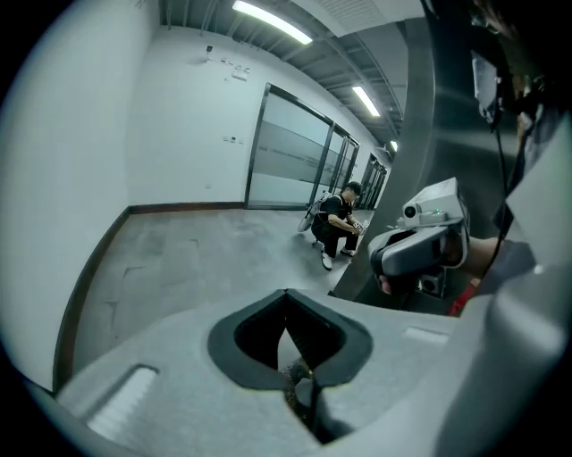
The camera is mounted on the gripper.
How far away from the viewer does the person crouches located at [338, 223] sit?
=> That's 1.51 metres.
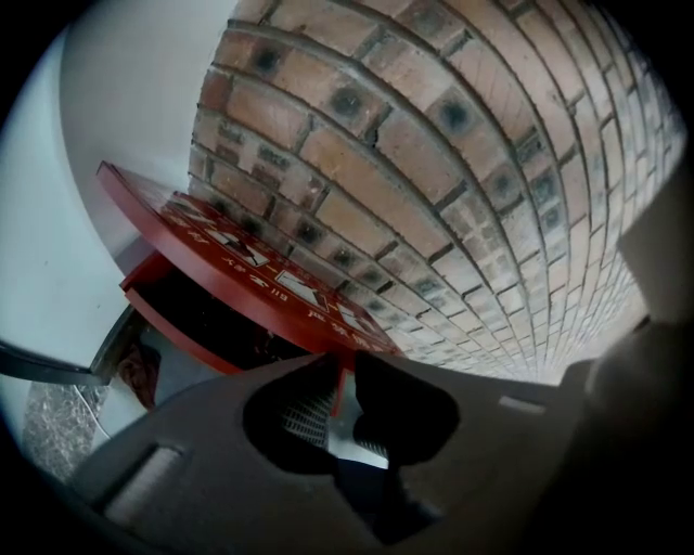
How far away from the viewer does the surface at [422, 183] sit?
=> That's 0.17 metres.
